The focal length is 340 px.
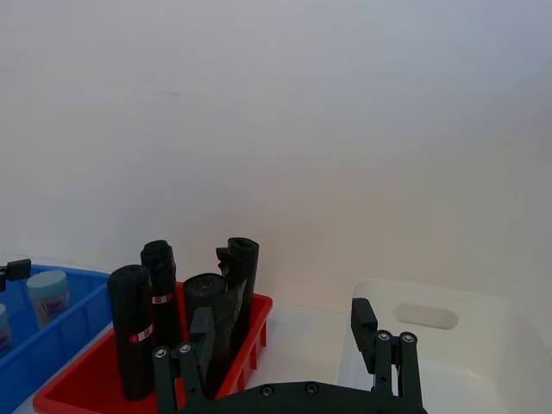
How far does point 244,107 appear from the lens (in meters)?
0.53

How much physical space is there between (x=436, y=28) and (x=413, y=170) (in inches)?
7.22

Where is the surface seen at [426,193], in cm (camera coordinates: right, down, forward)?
(22.0, -2.0, 48.9)

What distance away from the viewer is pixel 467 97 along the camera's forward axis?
1.434 feet

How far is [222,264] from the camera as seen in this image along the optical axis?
451 mm

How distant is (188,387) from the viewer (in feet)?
0.39

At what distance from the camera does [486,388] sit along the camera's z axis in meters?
0.42

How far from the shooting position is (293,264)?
1.923ft

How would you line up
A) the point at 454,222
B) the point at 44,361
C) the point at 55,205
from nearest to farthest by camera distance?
the point at 44,361
the point at 454,222
the point at 55,205

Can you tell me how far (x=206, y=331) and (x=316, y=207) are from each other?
0.41 metres

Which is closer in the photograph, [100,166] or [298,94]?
[298,94]

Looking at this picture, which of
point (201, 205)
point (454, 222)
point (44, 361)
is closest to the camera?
point (44, 361)

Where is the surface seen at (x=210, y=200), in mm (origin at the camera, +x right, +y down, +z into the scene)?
(-112, -12, 592)

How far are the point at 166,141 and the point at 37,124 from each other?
279 millimetres

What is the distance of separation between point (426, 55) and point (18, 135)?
0.74 meters

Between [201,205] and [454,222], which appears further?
[201,205]

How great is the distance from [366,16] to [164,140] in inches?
14.37

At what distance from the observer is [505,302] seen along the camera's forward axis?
411 mm

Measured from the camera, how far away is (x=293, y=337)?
0.53 metres

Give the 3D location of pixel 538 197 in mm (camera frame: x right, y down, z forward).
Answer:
(353, -13, 449)

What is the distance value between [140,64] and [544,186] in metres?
0.62

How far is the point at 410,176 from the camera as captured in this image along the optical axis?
0.49 metres

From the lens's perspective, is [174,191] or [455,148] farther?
[174,191]
